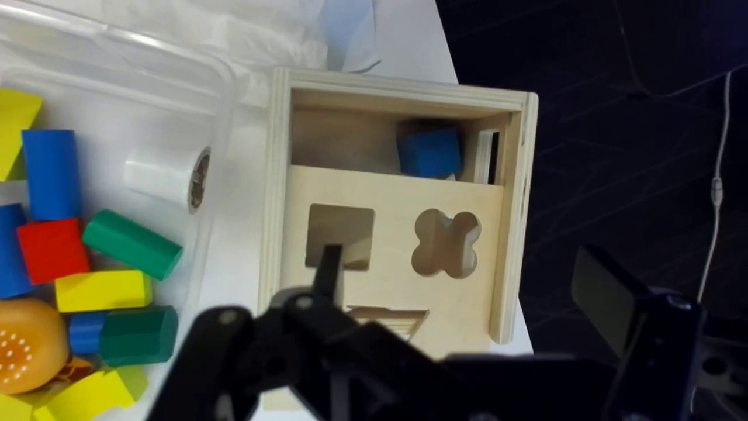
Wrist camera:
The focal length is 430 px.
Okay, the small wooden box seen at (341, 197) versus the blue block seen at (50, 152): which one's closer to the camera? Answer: small wooden box
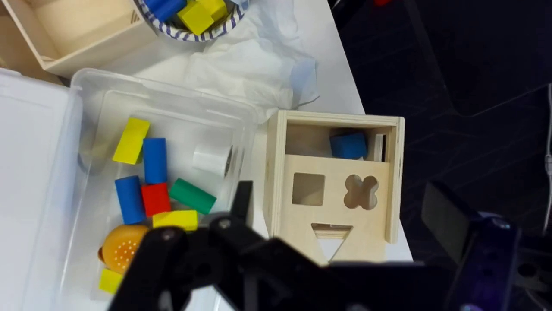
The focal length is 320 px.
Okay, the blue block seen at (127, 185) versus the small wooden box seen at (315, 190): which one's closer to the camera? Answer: small wooden box
